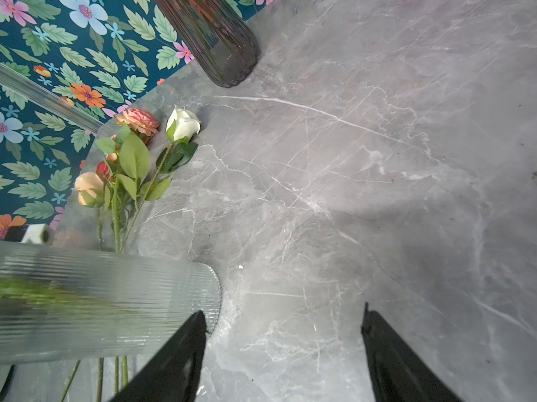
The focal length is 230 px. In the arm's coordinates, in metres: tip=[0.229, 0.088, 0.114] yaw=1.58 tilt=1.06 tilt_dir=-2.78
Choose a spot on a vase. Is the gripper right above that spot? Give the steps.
Vase: pixel (40, 303)
Spot straight below the gripper: (353, 322)
Gap right in the picture ~ -0.164 m
Gap up in the picture ~ 0.013 m
Picture right, in the arm's axes = (cos(yaw), sin(yaw)) = (cos(1.58), sin(1.58)) = (-0.009, 1.000)
Picture up, in the arm's axes = (-sin(yaw), cos(yaw)) = (-1.000, -0.009)
Move = gap right * picture right + gap up * picture up = -0.164 * (-0.009, 1.000) + 0.013 * (-1.000, -0.009) = (-0.012, -0.164) m
New position = tip + move = (0.229, 0.088) + (-0.012, -0.164) = (0.217, -0.076) m
Length of the move = sqrt((-0.012)**2 + (-0.164)**2) = 0.164 m
Lined up (within 0.02 m)? 0.164 >= 0.02, so no
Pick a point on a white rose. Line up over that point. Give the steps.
White rose: pixel (188, 124)
Spot straight below the gripper: (353, 322)
Gap right in the picture ~ -0.219 m
Gap up in the picture ~ 0.275 m
Picture right, in the arm's axes = (cos(yaw), sin(yaw)) = (cos(1.58), sin(1.58)) = (-0.009, 1.000)
Picture up, in the arm's axes = (-sin(yaw), cos(yaw)) = (-1.000, -0.009)
Move = gap right * picture right + gap up * picture up = -0.219 * (-0.009, 1.000) + 0.275 * (-1.000, -0.009) = (-0.273, -0.221) m
New position = tip + move = (0.229, 0.088) + (-0.273, -0.221) = (-0.044, -0.133) m
Length of the move = sqrt((-0.273)**2 + (-0.221)**2) = 0.351 m
Already lined up (within 0.02 m)? 0.351 >= 0.02, so no
